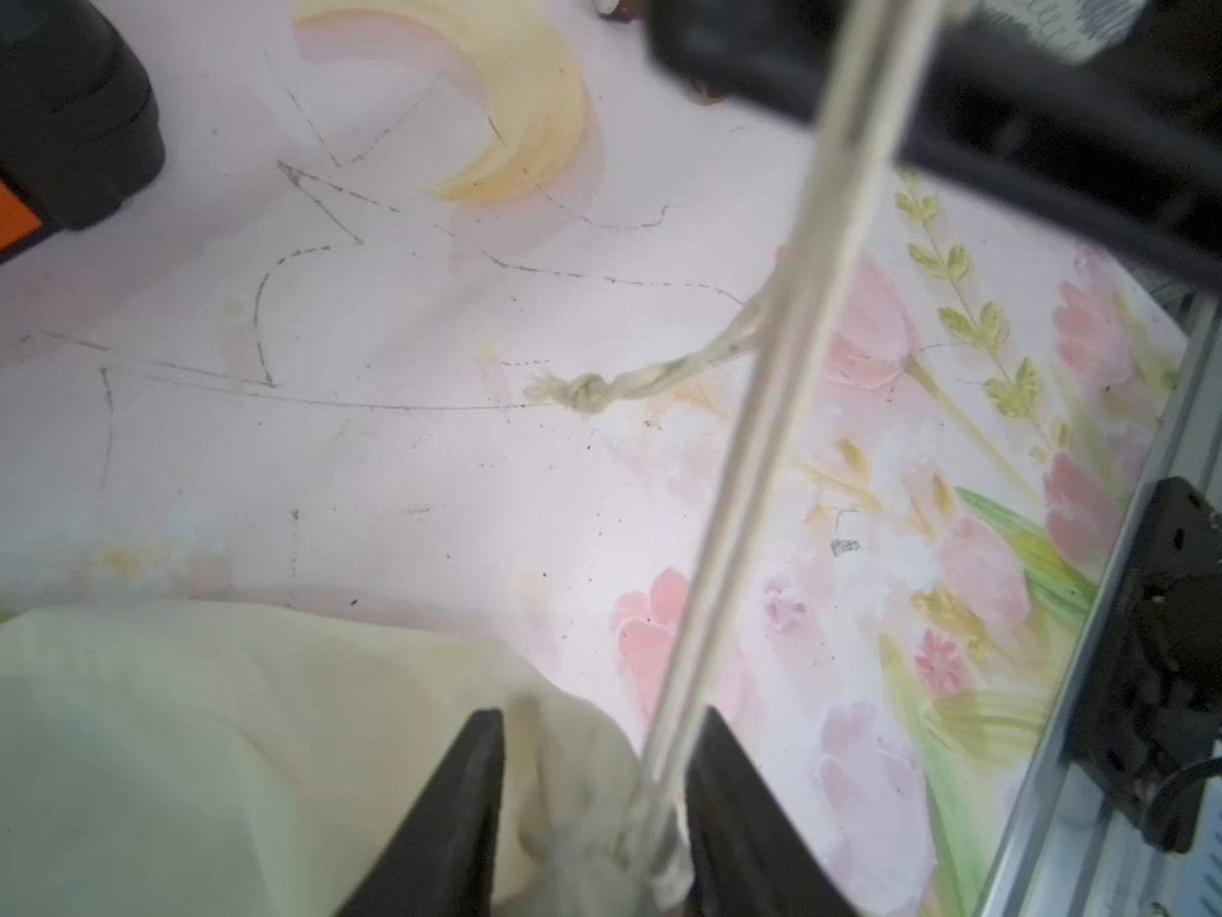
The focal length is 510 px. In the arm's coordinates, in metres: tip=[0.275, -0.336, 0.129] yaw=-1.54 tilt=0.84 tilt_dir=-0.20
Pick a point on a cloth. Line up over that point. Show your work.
Cloth: at (76, 759)
Where the gripper would land: (520, 687)
Offset right in the picture ≈ -0.137 m
Offset up in the picture ≈ -0.015 m
Picture right, in the arm's axes = (cos(yaw), sin(yaw)) = (cos(-1.54), sin(-1.54)) = (0.031, -1.000)
Picture up, in the arm's axes = (-sin(yaw), cos(yaw)) = (1.000, 0.031)
Move = offset right × picture right + offset up × picture up = -0.137 × (0.031, -1.000) + (-0.015) × (1.000, 0.031) = (-0.019, 0.137) m
Goal = tip + move = (0.275, -0.336) + (-0.019, 0.137) = (0.256, -0.199) m
Distance to move = √((-0.019)² + 0.137²) = 0.138 m
Already lined up (within 0.02 m)? 0.138 ≥ 0.02, so no
